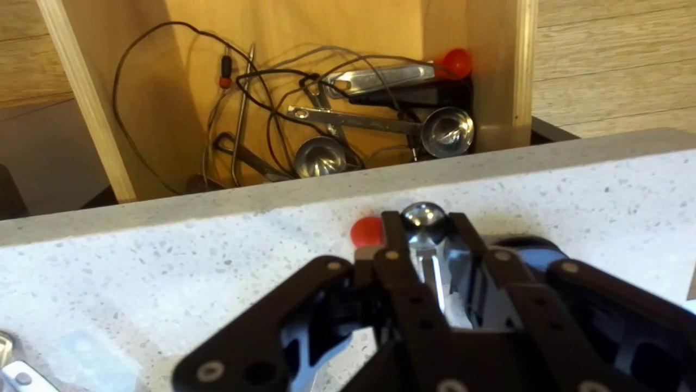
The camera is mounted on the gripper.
Less than 50 centimeters between the lens and the tabletop near (179, 273)? Answer: Yes
Q: distance between the tabletop near (179, 273) and the spoon near (426, 216)? Measure in centimetres. Digits only. Answer: 13
From the camera's point of view, which is nearer: the drawer near (299, 22) or the spoon near (426, 216)? Answer: spoon
In three-dimensional space, how far apart are the drawer near (299, 22) and the point at (156, 115)? Measure in centimetres. Digits only. Answer: 13
Tell me which of the point at (156, 115) and the point at (442, 271) sits nearer to the lens. Answer: point at (442, 271)
Along the viewing direction, how far away is the point at (256, 298)? Measure in centimetres. Digits only. Answer: 22
What distance is the point at (643, 144) from the camera at? Measure in centimetres. Digits only. Answer: 21
How much distance separates the camera from the point at (486, 333)? Measure in centimetres. Digits only. Answer: 10
